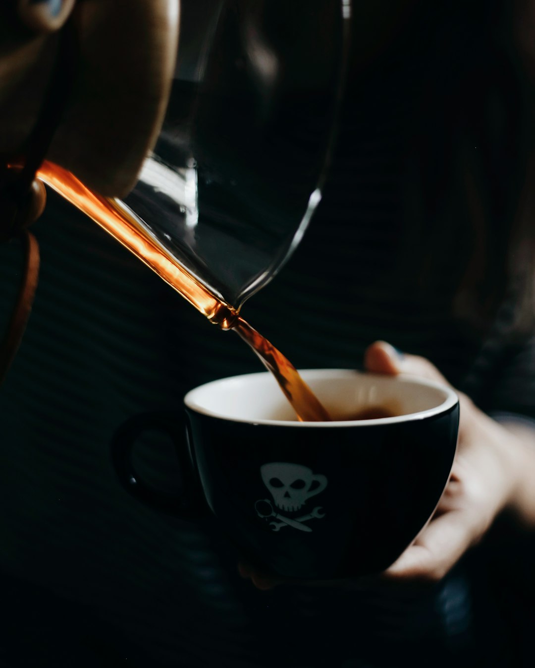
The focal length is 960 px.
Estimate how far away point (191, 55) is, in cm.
30.2
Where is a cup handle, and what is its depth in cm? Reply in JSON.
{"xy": [144, 492], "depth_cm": 38.0}
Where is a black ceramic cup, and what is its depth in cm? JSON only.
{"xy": [309, 468], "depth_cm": 32.6}
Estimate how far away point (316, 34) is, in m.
0.333
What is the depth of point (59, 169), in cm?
30.5
